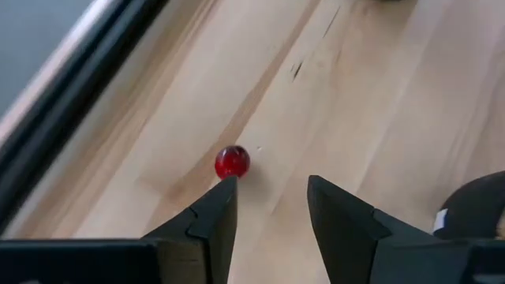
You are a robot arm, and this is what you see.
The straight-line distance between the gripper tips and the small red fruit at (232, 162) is 5.4 cm.
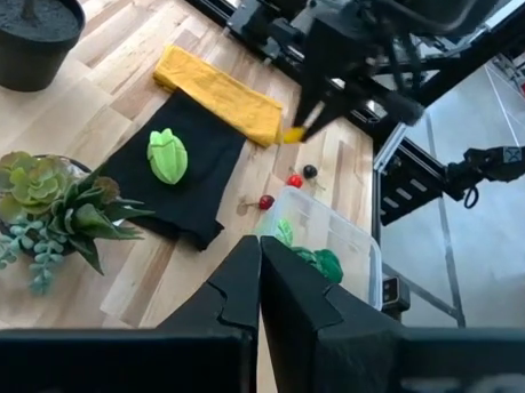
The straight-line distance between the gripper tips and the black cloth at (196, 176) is 41.2 cm.
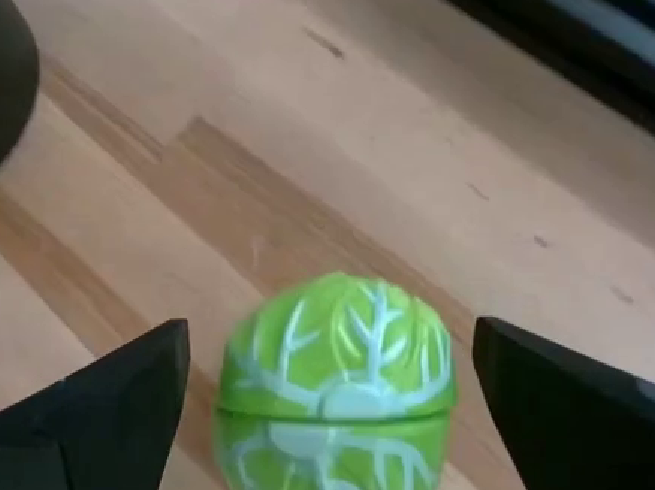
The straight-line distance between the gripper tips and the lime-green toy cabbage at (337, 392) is 2.6 cm.
